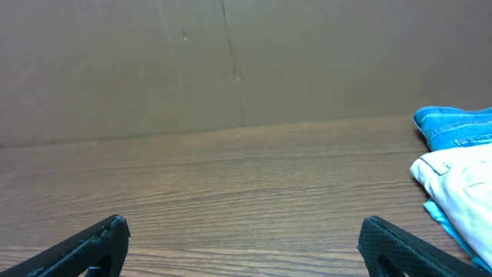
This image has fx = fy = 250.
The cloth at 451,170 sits 325 millimeters from the gripper's fingertips.
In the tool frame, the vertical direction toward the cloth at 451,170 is down.
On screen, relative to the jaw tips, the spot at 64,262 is lower.
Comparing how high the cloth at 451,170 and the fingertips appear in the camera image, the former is higher.
